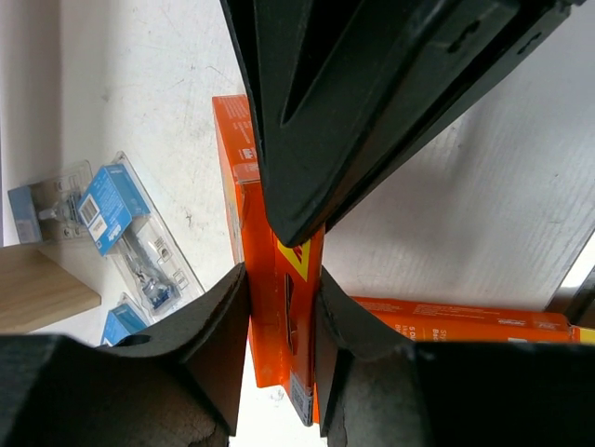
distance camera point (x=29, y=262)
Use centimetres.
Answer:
51.6cm
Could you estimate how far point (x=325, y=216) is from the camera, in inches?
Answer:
3.6in
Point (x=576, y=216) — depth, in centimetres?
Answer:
19.6cm
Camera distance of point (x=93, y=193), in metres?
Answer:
0.400m
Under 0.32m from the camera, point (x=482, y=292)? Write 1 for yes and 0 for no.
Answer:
1
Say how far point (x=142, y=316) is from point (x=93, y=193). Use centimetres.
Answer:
15.3cm
